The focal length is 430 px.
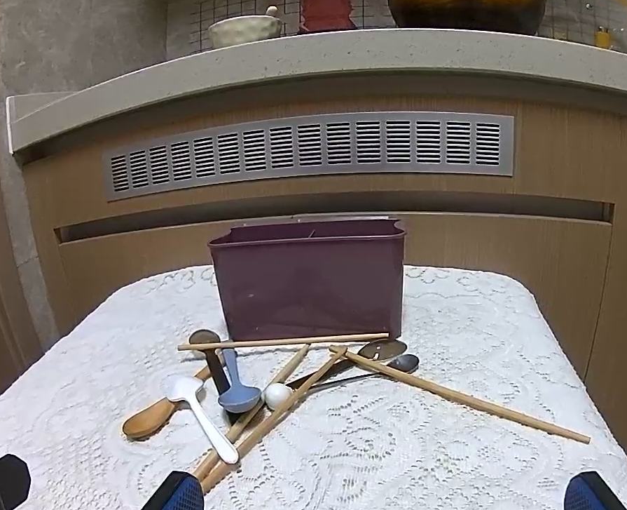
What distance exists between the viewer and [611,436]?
0.238 meters

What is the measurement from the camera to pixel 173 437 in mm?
299

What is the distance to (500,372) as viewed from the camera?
0.337 meters

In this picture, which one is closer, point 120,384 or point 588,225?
point 120,384

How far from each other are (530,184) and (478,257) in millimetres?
123

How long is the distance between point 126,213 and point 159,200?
0.226 ft

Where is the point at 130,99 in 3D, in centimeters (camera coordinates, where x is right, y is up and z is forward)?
(-26.8, 23.5, 56.1)

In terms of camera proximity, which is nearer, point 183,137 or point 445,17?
point 183,137

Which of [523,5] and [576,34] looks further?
[576,34]

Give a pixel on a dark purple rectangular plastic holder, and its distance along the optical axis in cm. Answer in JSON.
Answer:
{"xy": [310, 286], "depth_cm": 40.7}

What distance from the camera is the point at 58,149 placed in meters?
0.638

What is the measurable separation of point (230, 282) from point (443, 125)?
323 millimetres

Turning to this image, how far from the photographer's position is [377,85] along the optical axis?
1.711 feet

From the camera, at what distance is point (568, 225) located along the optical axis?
51.1 cm

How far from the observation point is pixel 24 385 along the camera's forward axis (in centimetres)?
40.2

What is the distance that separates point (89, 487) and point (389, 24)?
3.667 ft

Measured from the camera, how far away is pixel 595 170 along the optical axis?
483 mm

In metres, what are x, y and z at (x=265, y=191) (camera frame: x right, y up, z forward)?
(-0.067, 0.088, 0.591)
